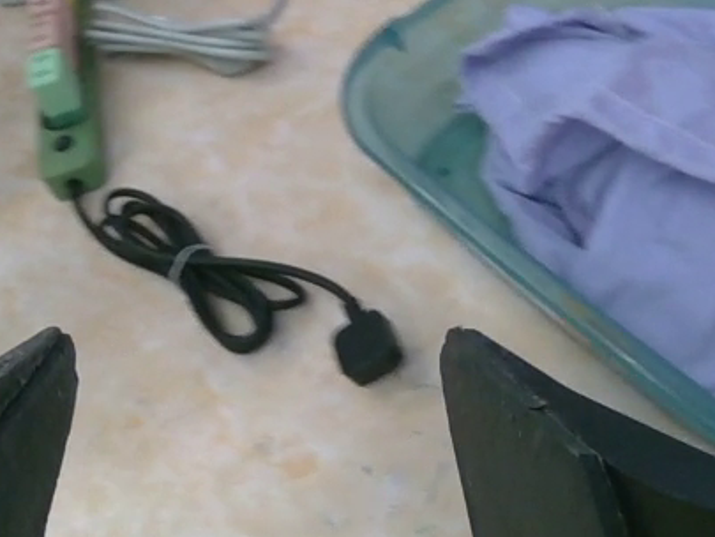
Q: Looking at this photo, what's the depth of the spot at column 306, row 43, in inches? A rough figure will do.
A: 25 in
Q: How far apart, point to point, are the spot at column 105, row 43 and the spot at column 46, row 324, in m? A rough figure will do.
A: 0.25 m
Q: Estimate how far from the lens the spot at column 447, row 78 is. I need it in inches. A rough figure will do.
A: 20 in
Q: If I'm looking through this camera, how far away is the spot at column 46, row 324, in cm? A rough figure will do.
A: 52 cm
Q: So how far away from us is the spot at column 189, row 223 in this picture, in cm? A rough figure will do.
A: 51 cm
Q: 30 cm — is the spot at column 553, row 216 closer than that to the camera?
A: Nope
